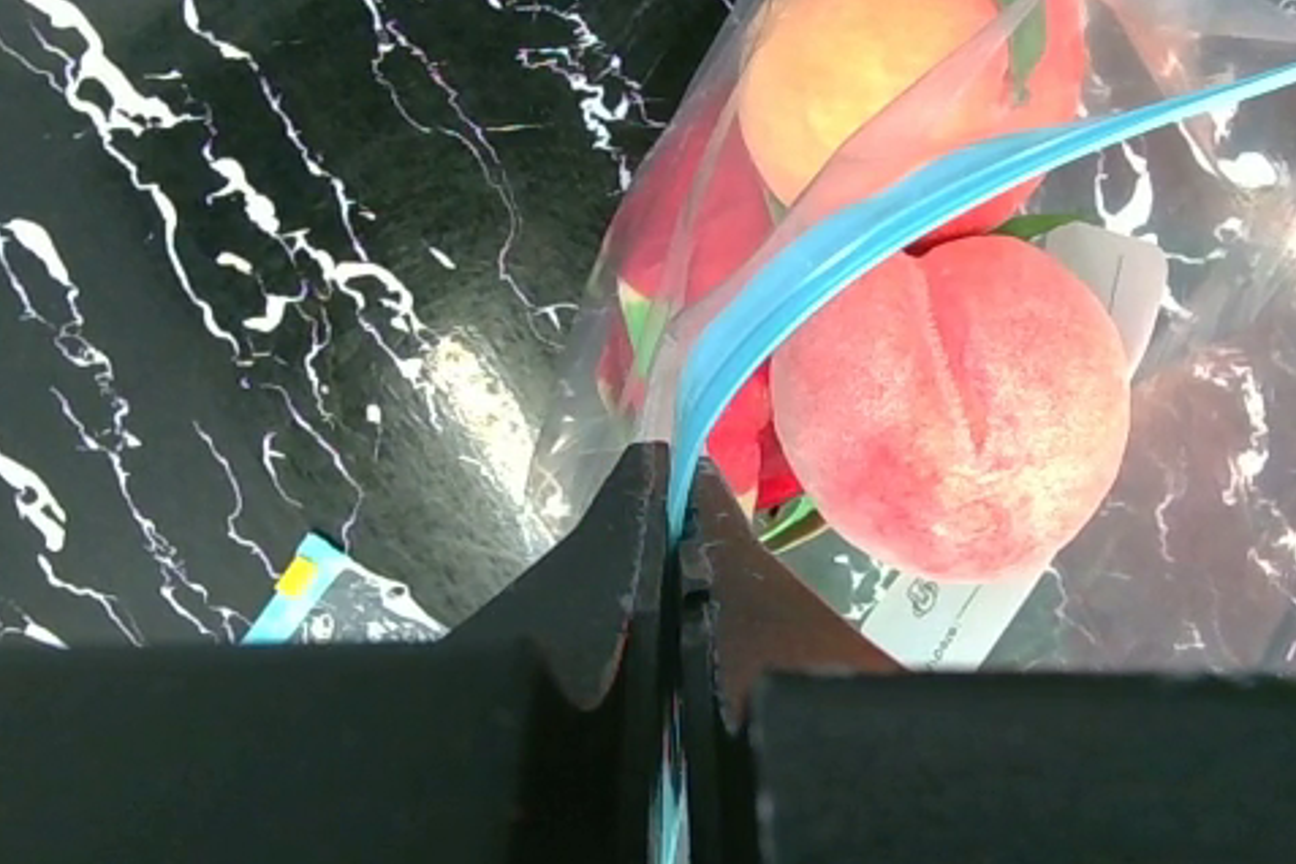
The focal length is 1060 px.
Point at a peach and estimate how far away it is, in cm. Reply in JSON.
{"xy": [949, 398], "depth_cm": 20.3}
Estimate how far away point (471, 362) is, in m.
0.362
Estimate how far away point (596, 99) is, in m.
0.347
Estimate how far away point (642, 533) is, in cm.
11.0
